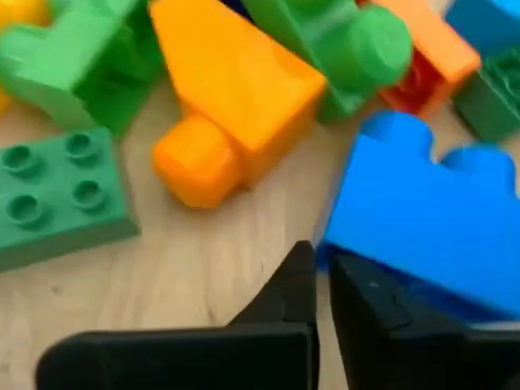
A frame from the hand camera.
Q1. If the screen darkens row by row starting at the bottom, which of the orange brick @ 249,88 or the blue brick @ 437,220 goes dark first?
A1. the blue brick

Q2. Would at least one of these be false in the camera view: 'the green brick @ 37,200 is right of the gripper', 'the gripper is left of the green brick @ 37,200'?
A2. yes

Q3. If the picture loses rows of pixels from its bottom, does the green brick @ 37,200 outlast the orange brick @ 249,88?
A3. no

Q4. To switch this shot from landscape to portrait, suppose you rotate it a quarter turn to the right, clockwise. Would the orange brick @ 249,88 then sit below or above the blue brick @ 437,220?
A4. above

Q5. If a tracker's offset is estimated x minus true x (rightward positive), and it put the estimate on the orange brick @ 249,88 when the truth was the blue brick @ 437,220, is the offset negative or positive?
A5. negative

